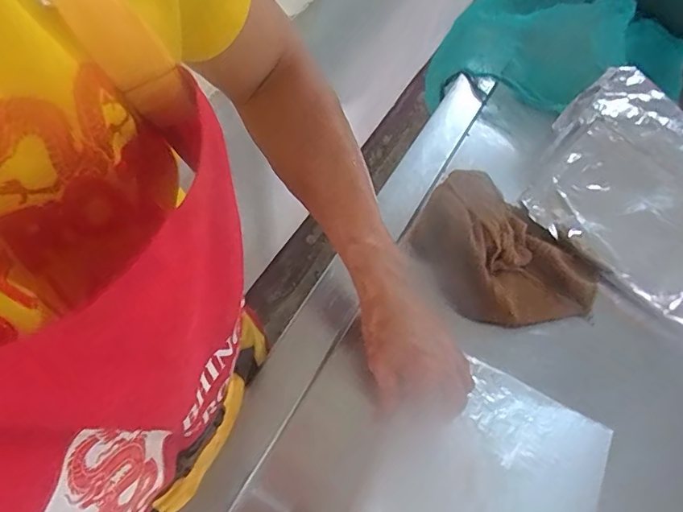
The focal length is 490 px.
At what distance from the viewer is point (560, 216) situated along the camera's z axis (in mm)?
603

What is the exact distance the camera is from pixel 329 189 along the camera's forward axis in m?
0.439

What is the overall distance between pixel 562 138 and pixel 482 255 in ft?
0.741

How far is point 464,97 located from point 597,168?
21.4cm

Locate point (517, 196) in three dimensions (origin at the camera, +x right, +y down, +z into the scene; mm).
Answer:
(228, -77, 637)

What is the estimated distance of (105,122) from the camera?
7.55 inches

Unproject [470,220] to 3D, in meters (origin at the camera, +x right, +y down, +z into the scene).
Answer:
(0.150, -0.042, 0.572)

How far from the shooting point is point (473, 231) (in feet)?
1.850

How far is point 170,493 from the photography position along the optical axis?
1.305ft

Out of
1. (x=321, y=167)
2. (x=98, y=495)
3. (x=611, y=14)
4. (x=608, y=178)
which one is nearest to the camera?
(x=98, y=495)

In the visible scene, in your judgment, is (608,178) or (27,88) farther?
(608,178)

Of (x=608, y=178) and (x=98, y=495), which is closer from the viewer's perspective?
(x=98, y=495)

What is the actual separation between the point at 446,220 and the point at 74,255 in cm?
43.8

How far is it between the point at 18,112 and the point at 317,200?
0.295 metres

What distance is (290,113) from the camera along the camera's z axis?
0.421 m

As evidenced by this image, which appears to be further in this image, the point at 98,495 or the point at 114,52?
the point at 98,495

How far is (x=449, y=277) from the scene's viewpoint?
1.907 ft

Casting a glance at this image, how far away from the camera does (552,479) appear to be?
489 millimetres

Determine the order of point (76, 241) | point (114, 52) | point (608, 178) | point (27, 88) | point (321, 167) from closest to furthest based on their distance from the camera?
point (27, 88) < point (114, 52) < point (76, 241) < point (321, 167) < point (608, 178)

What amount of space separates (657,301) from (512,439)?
24.5 cm

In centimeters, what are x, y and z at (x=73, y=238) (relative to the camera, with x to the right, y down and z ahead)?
(-11.6, -0.7, 21.2)

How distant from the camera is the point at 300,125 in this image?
42.2 centimetres

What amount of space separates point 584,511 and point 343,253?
0.344m
